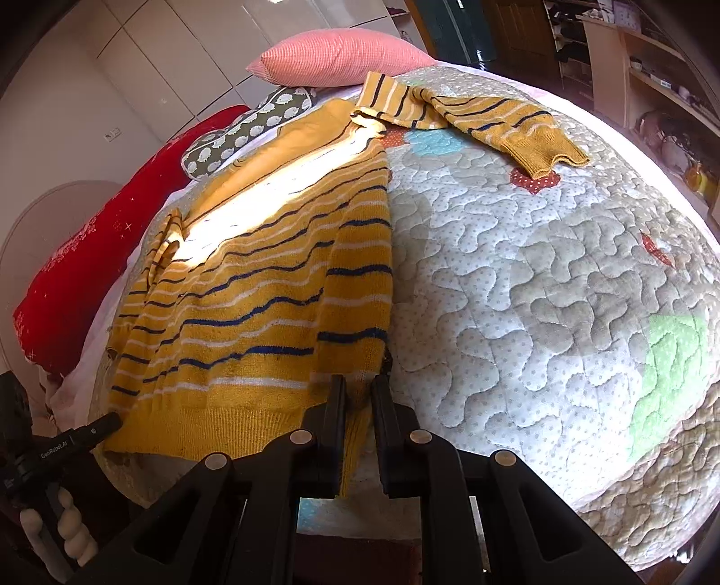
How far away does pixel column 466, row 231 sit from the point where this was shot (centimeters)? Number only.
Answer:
17.1
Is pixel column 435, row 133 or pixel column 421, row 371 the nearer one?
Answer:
pixel column 421, row 371
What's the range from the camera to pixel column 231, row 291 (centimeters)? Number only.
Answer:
22.0
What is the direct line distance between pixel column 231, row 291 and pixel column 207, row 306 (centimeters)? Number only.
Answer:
2.9
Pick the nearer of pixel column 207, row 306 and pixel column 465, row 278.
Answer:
pixel column 465, row 278
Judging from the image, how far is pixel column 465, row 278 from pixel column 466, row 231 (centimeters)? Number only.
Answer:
3.9
